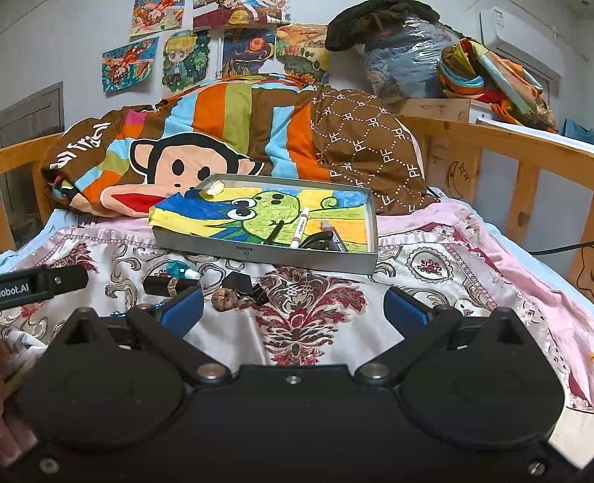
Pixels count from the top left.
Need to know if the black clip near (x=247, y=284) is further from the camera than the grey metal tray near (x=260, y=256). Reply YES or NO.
NO
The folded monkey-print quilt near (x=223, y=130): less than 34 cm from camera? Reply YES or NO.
NO
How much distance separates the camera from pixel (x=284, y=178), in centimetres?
Estimated at 62.5 cm.
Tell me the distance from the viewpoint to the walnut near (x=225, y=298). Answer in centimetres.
Roughly 30.3 cm.
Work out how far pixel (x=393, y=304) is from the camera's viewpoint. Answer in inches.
It's roughly 4.5 in from the lens.
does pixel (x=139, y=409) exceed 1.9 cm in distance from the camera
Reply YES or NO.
YES
